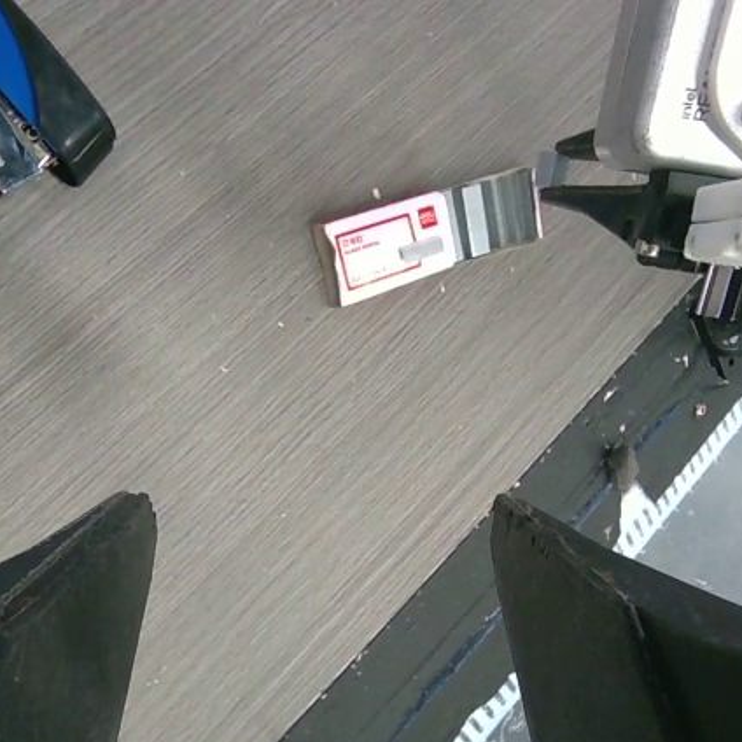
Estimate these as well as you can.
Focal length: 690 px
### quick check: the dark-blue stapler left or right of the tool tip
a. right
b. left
b. left

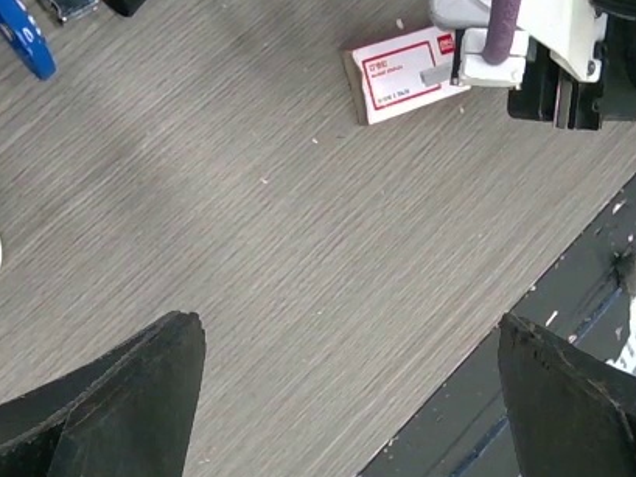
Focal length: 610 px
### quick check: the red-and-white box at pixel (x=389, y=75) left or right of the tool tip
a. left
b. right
b. right

